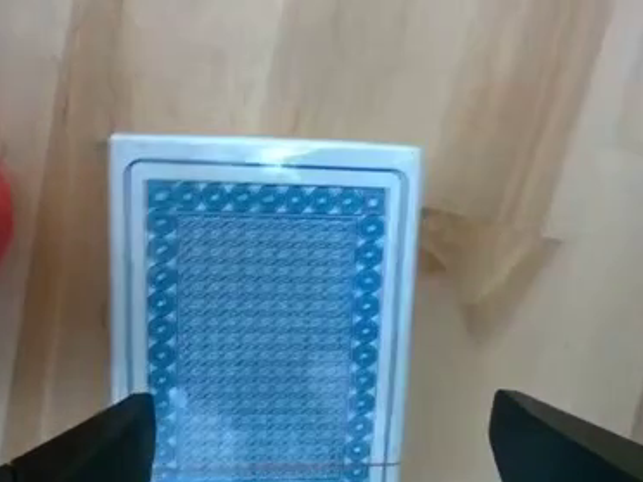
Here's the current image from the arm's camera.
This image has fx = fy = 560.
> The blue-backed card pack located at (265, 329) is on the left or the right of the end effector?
Left, that's it.
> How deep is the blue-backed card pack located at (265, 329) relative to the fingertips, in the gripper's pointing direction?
About 1.8 centimeters along the axis.
